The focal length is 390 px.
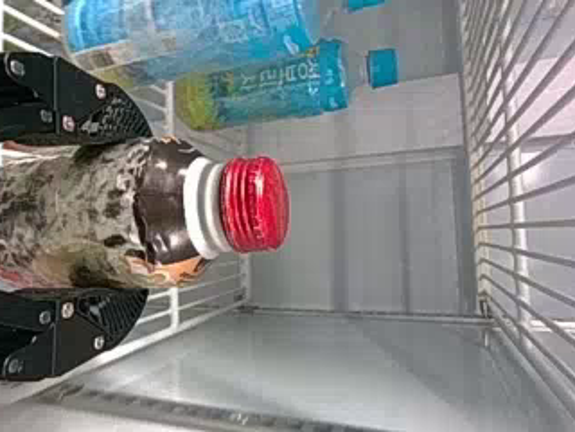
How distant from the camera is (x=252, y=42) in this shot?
0.737 ft

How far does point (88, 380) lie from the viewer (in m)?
0.250

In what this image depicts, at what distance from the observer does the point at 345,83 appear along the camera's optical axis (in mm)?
333

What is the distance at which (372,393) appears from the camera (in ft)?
0.753

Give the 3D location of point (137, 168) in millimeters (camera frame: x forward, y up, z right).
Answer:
(133, 16, -52)

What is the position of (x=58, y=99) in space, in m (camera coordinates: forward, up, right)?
(0.119, 0.036, -0.072)

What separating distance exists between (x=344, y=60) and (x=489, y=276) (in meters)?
0.270

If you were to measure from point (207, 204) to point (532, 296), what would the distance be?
41.2 centimetres

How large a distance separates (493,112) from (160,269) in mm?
384

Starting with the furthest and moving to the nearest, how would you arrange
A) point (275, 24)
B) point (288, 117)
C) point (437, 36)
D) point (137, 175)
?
1. point (437, 36)
2. point (288, 117)
3. point (275, 24)
4. point (137, 175)

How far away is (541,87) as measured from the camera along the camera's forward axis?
0.193 m

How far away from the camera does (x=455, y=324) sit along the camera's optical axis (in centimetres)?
40.3

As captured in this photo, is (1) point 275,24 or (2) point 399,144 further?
(2) point 399,144

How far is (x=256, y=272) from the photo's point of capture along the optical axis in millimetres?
530

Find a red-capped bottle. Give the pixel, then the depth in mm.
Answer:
[42, 220], 145 mm

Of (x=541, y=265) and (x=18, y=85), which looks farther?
(x=541, y=265)

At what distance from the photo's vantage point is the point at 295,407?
210mm

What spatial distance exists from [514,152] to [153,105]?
293 mm
